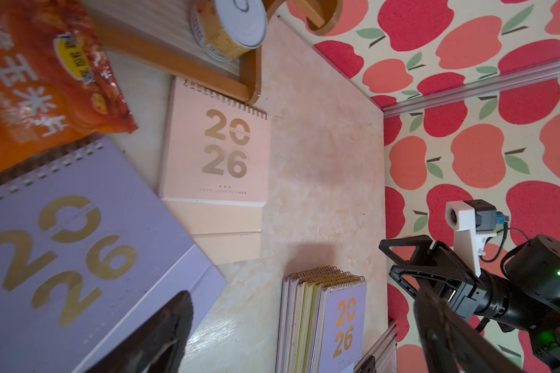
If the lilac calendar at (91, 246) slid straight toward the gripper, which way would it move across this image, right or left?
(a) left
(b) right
b
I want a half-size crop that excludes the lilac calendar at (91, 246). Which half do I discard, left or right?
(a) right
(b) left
b
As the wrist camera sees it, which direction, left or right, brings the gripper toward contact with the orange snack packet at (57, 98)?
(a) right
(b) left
b
